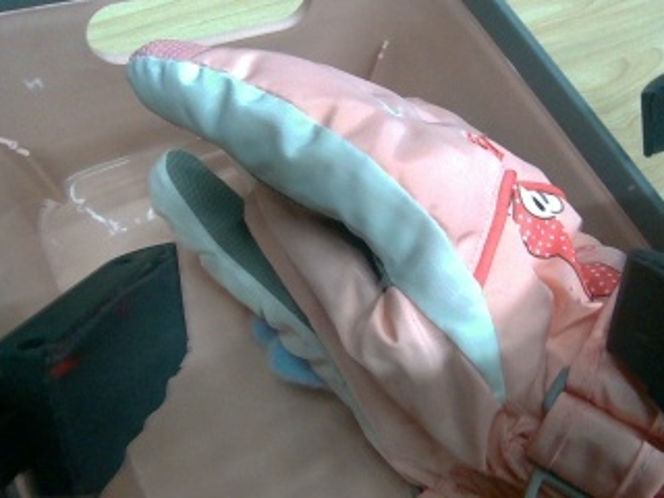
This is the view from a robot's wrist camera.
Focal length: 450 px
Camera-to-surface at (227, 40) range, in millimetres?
About 178 millimeters.

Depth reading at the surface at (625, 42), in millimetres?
About 327 millimeters.

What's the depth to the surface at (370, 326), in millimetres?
About 93 millimeters.

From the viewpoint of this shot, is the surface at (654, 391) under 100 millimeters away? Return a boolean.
True

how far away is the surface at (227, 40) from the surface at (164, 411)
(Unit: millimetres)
About 143 millimeters.

